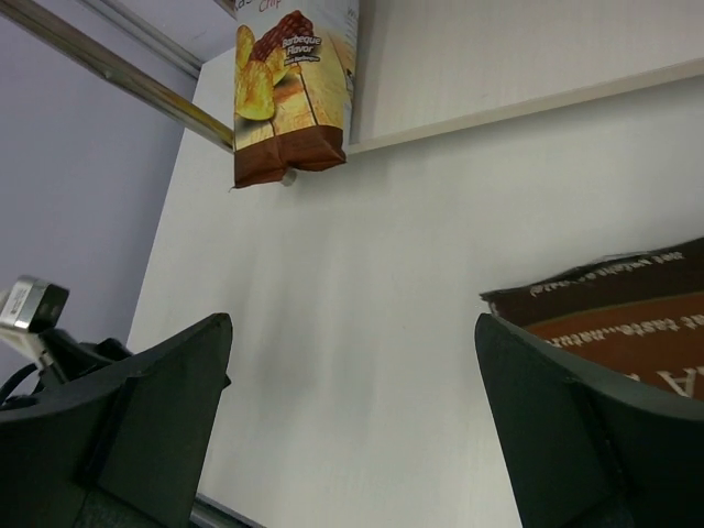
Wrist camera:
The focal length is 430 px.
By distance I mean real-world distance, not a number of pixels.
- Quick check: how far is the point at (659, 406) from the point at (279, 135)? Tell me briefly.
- Around 396 millimetres.
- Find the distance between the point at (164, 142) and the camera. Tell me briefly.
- 811 millimetres from the camera.
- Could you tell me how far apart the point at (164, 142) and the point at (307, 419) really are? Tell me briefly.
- Looks like 625 millimetres.
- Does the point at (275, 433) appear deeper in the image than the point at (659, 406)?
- yep
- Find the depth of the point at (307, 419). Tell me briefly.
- Looks like 441 millimetres.
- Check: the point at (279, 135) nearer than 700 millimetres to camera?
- yep
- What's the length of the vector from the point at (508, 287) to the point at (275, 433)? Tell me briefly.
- I get 288 millimetres.
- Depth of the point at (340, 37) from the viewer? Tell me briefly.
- Approximately 403 millimetres.
